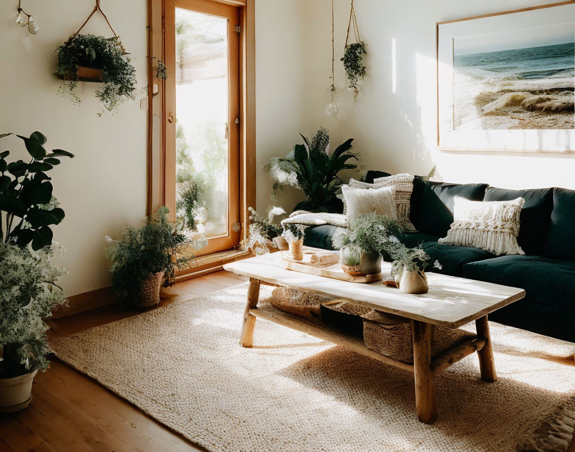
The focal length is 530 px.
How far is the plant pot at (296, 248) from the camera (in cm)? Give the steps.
Endpoints: (295, 239), (295, 260)
Real size ≈ 12.1 cm
Size in the image = 260 - 239 = 21 px
Depth = focal length * real size / size in the image = 530 * 12.1 / 21 = 305.4 cm
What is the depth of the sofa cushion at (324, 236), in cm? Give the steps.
Endpoints: (305, 229), (337, 236)
Real size ≈ 26.3 cm
Size in the image = sqrt((337 - 305)^2 + (236 - 229)^2) = 33 px
Depth = focal length * real size / size in the image = 530 * 26.3 / 33 = 422.4 cm
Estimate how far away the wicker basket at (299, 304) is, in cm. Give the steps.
Endpoints: (271, 293), (320, 309)
Real size ≈ 29.1 cm
Size in the image = sqrt((320 - 271)^2 + (309 - 293)^2) = 52 px
Depth = focal length * real size / size in the image = 530 * 29.1 / 52 = 296.6 cm
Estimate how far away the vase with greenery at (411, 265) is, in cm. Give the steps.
Endpoints: (391, 268), (441, 268)
Real size ≈ 23.6 cm
Size in the image = 441 - 391 = 50 px
Depth = focal length * real size / size in the image = 530 * 23.6 / 50 = 250.2 cm
